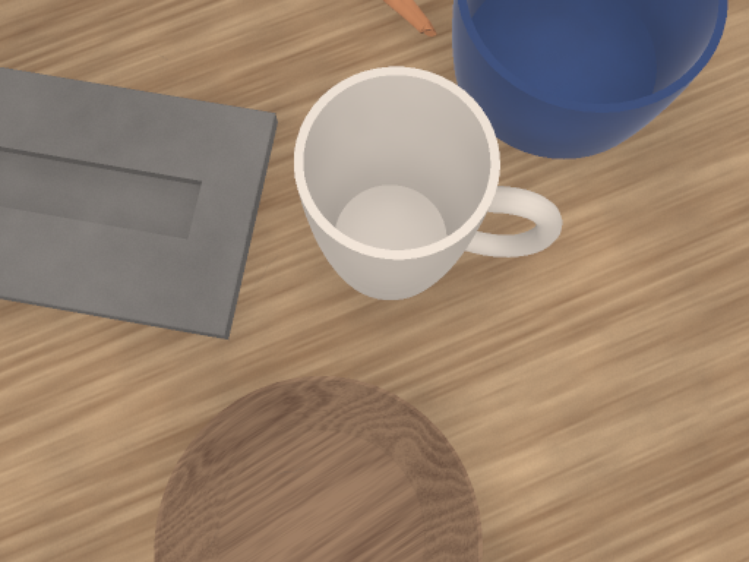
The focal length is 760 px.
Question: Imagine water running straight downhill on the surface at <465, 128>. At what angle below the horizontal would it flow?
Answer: 89 degrees.

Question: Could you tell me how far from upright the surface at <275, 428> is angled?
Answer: 49 degrees.

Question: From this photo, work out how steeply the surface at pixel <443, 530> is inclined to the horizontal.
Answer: 41 degrees.

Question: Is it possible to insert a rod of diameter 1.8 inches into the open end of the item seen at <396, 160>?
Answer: Yes.

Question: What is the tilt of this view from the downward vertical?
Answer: 14 degrees.

